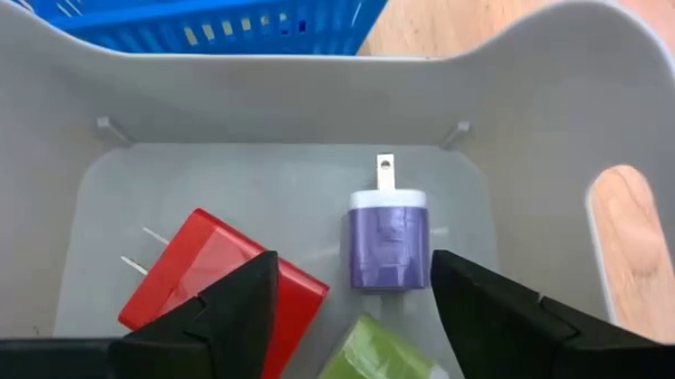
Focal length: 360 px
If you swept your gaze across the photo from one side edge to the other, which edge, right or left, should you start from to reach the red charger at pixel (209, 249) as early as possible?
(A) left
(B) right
(A) left
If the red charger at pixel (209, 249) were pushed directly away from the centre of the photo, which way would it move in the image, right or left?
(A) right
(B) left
(B) left
